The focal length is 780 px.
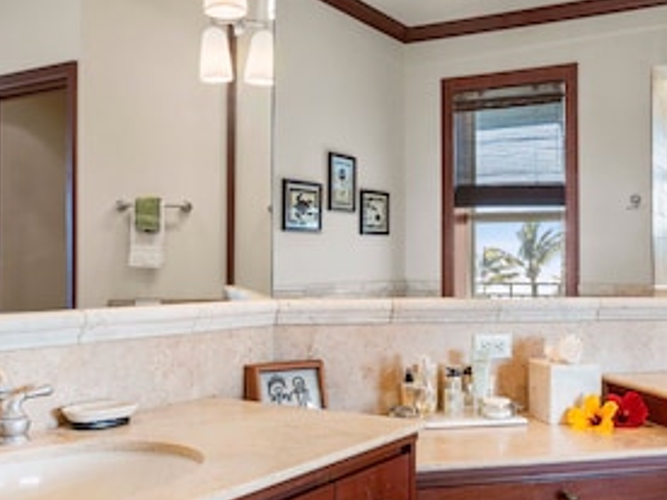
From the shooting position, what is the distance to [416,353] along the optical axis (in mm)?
2168

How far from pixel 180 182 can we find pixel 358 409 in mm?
761

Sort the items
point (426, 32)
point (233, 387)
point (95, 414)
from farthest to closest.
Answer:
point (426, 32), point (233, 387), point (95, 414)

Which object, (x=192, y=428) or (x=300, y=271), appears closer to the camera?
(x=192, y=428)

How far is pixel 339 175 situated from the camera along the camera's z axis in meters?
2.24

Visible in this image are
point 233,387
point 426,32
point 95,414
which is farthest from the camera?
point 426,32

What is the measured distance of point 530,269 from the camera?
225 centimetres

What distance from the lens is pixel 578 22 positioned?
230 cm

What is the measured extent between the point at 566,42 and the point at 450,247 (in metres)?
0.71

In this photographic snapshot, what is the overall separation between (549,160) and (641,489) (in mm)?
985

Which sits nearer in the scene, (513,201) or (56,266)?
(56,266)

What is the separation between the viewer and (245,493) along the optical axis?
1.14 meters

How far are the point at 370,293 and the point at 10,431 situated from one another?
41.2 inches

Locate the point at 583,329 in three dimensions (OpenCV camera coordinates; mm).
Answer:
(741, 237, 2246)

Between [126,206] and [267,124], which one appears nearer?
[126,206]

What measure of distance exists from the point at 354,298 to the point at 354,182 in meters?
0.33

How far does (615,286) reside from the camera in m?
2.27

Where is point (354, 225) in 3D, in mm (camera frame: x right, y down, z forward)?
(65, -66, 2245)

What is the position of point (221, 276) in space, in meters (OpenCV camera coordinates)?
(-0.28, 0.07, 2.03)

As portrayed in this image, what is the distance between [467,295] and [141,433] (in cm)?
107

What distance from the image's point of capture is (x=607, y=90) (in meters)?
2.30

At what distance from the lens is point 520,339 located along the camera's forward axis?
7.28ft

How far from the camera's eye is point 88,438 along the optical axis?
1461 millimetres
